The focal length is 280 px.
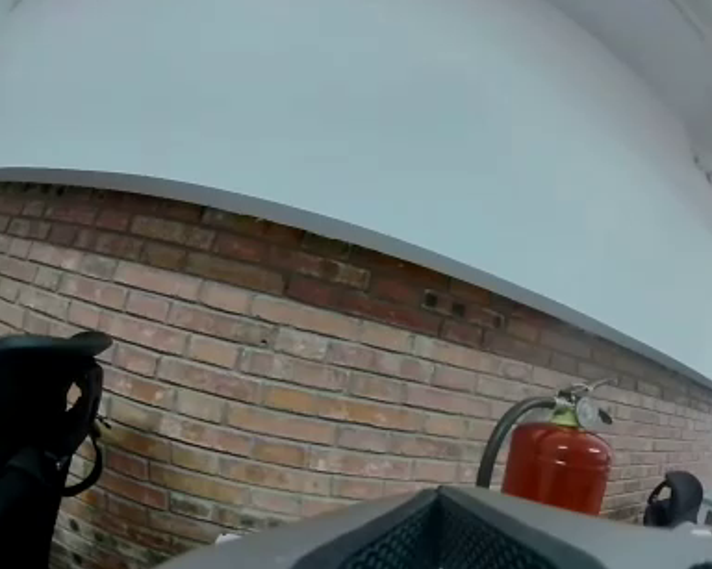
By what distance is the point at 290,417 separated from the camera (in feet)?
1.863

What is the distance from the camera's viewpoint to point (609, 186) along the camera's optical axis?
25.54 inches

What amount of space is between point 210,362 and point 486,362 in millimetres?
649

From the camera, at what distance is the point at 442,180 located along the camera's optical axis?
56.7 cm

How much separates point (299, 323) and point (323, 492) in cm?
38.0

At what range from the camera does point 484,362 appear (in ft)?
2.085

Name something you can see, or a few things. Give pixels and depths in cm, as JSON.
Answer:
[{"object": "extinguisher", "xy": [559, 466], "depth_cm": 19.6}]

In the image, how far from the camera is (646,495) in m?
0.536

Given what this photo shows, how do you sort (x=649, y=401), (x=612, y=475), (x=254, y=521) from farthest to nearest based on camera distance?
(x=649, y=401), (x=612, y=475), (x=254, y=521)

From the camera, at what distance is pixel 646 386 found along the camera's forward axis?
663 millimetres

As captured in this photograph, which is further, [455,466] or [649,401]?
[649,401]

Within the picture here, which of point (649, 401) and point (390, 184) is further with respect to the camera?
point (649, 401)

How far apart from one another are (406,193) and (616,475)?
1180 millimetres

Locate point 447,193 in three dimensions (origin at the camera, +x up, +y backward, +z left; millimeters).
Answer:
(194, -562, -180)

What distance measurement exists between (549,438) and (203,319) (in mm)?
672

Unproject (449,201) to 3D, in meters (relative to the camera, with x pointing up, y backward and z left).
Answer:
(0.178, -0.559, -0.183)

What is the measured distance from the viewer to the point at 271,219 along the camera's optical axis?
0.605m

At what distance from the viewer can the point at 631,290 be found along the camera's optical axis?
577 millimetres
